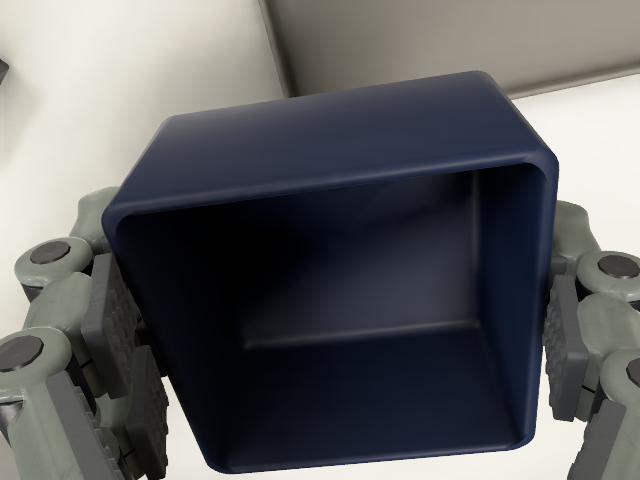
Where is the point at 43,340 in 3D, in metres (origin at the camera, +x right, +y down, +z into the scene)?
(-0.045, 0.016, 0.090)

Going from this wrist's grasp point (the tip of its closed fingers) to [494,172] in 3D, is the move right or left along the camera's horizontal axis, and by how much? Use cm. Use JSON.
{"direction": "right", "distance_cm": 4.0}

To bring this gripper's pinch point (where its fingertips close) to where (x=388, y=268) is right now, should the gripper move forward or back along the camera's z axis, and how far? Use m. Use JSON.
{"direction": "forward", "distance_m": 0.028}

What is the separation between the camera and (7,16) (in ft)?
0.997

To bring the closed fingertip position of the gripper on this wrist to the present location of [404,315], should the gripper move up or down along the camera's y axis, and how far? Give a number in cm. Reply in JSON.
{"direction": "down", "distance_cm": 2.3}

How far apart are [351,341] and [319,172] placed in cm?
9.6

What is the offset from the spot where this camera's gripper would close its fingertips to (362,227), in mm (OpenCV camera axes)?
(8, -6, 19)

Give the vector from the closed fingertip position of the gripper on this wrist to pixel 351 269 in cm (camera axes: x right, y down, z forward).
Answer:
(0.5, 0.7, 2.8)

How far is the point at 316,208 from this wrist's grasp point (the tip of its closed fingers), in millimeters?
21

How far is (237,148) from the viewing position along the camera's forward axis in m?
0.121

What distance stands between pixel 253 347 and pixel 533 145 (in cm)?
12.3

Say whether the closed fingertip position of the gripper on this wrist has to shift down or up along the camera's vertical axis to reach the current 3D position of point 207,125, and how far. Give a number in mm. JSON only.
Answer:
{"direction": "up", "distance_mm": 31}

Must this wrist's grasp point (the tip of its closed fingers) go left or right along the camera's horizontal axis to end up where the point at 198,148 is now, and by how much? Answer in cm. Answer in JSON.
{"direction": "left", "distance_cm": 3.2}

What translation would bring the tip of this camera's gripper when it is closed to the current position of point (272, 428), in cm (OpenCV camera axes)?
(-1.9, 5.4, 1.8)

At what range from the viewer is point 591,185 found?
0.359 m

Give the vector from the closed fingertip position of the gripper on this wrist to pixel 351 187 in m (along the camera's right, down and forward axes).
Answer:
(0.004, -0.017, 0.012)

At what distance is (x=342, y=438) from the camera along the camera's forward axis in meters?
0.157

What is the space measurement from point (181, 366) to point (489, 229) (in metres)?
0.090

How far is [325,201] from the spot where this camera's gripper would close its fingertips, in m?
0.020

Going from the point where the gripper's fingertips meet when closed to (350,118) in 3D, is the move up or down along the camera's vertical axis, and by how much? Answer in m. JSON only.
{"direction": "up", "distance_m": 0.030}
